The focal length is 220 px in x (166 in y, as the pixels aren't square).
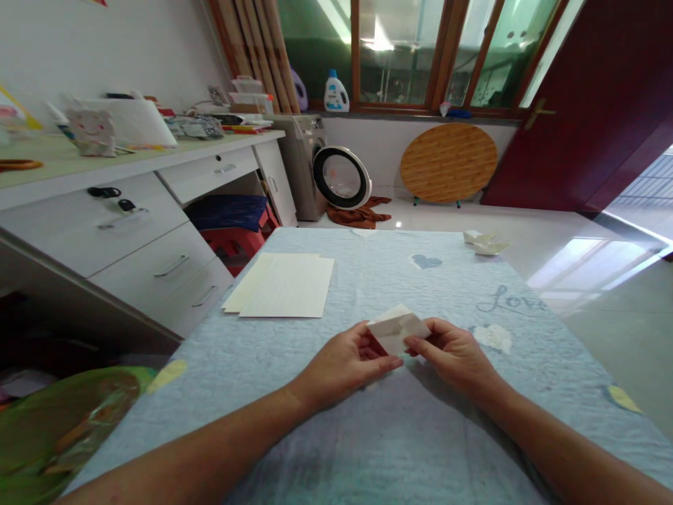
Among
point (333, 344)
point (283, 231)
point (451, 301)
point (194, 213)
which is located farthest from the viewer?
point (194, 213)

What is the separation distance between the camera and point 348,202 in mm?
1436

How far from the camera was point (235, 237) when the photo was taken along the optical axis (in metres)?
0.982

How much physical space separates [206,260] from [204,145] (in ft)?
1.595

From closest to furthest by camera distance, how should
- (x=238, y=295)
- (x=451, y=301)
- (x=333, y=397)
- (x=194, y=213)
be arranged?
(x=333, y=397)
(x=451, y=301)
(x=238, y=295)
(x=194, y=213)

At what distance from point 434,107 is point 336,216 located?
1376mm

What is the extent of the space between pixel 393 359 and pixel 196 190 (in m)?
0.797

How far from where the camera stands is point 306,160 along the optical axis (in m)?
1.397

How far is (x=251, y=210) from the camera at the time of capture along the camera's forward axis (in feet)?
3.017

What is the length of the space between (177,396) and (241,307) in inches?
5.96

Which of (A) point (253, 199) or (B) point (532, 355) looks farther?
(A) point (253, 199)

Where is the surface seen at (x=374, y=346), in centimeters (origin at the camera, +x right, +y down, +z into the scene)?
(5.3, 17.3, 29.9)

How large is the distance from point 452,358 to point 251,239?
0.881 meters

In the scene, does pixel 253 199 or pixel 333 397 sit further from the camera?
pixel 253 199

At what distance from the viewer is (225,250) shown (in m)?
1.429

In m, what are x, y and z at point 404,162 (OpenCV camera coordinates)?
(0.580, -1.024, 1.758)

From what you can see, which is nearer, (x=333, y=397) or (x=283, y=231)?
(x=333, y=397)

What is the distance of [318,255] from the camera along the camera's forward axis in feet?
1.739

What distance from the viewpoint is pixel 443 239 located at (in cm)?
56.3

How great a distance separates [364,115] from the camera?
5.310ft

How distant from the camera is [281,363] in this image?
0.323 m

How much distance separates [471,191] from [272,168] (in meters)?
1.750

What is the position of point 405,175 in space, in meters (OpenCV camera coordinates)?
(0.610, -0.896, 1.812)
